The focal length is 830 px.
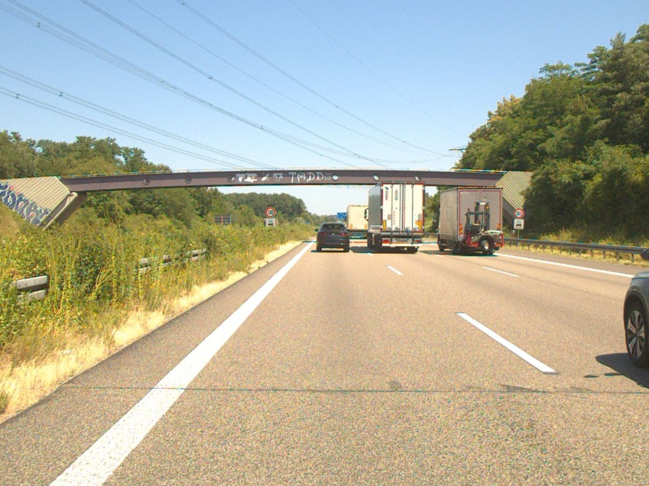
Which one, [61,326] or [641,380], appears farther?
[61,326]

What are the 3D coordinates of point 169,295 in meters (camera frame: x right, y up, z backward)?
(-2.96, -0.96, -15.99)

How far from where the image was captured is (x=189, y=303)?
15.8 meters

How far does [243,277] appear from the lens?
24734mm

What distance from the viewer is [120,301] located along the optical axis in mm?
13581

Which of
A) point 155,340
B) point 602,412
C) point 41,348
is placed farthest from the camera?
point 155,340

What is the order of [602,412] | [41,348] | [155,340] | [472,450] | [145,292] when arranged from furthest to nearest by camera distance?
[145,292]
[155,340]
[41,348]
[602,412]
[472,450]

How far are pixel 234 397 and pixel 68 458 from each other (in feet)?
7.23

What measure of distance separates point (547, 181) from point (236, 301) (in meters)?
56.7

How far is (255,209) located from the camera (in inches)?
2469

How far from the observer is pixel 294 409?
693cm

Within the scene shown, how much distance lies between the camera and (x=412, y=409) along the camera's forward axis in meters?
6.98

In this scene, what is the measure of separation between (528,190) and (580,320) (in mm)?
60329

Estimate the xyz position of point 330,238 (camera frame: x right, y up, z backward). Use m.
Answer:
(0.37, 0.25, -47.43)

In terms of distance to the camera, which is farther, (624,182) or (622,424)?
(624,182)

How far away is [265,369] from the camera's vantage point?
876cm

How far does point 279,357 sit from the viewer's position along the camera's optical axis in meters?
9.59

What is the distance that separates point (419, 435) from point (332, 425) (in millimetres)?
690

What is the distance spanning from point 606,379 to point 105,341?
5784 mm

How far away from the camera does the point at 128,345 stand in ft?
34.8

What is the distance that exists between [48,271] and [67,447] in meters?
6.54

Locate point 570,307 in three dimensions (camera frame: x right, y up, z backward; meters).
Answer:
(4.69, -1.18, -15.66)
